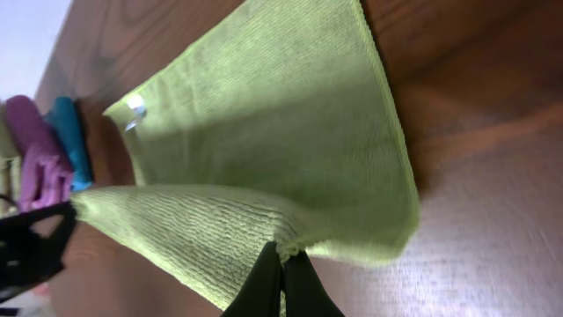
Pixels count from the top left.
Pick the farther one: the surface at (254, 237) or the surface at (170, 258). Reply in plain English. Comparing the surface at (254, 237) with the surface at (170, 258), the object at greater depth is the surface at (170, 258).
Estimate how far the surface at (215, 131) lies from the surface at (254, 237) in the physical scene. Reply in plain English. The distance of the surface at (254, 237) from the surface at (215, 131) is about 5.3 inches.
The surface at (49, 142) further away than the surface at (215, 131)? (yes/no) yes
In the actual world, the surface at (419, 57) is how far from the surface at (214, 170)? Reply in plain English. The direct distance between the surface at (419, 57) and the surface at (214, 170) works out to 6.7 inches.
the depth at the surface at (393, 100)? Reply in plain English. The camera sees the surface at (393, 100) at a depth of 5.8 inches.
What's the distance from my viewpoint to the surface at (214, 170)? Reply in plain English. Relative to the camera, the surface at (214, 170) sits at a depth of 9.5 inches.
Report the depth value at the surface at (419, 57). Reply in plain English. Seen from the camera, the surface at (419, 57) lies at a depth of 5.4 inches.
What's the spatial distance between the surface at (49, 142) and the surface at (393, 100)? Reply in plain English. The distance of the surface at (49, 142) from the surface at (393, 100) is about 18.6 inches.
